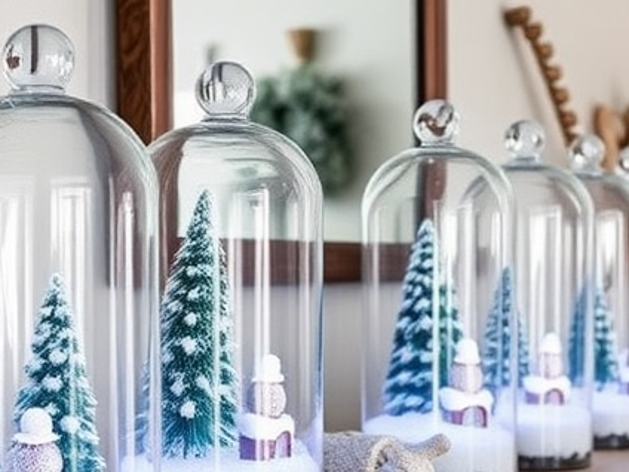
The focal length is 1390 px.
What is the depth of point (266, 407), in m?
0.818
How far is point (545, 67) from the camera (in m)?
1.683
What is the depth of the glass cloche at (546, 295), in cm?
127.9
